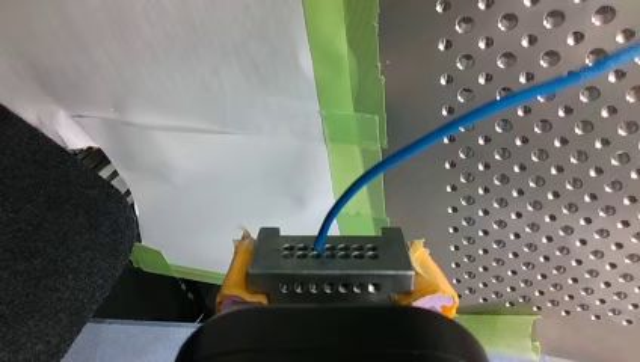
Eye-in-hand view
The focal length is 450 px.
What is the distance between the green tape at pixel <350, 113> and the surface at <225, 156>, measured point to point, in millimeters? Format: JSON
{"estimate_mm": 132}

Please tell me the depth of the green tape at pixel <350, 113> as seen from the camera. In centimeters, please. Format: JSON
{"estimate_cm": 29.2}

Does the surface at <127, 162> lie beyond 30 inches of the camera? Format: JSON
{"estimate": false}

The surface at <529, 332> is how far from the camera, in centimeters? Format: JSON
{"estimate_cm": 36.9}

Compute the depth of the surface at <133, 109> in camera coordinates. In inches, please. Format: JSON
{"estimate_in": 15.4}

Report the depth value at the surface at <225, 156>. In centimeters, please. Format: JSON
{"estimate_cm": 37.7}

